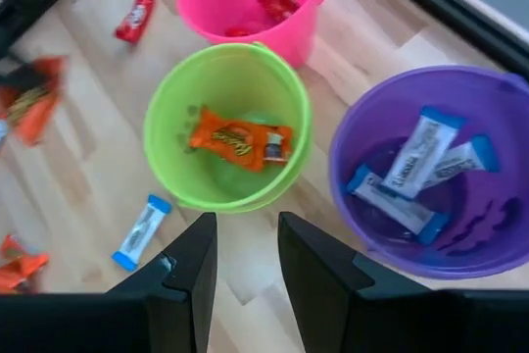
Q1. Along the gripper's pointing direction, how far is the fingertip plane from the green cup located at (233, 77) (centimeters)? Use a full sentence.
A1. Along the tool axis, the green cup located at (233, 77) sits beyond the tool tip by 24 centimeters.

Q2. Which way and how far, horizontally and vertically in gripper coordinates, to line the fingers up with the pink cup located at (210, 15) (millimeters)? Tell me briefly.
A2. You'd move 28 millimeters left and 99 millimeters up.

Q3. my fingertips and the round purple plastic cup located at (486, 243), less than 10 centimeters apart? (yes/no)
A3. No

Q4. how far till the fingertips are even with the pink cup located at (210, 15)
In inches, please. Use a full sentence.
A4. Ignoring sideways offset, the pink cup located at (210, 15) is ahead of the fingertips along the tool axis by 12 inches.

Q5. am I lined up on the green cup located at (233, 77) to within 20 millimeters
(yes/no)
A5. No

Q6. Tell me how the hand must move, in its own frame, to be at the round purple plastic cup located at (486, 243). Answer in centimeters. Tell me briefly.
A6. Shift 18 centimeters right, 7 centimeters down and 11 centimeters forward.

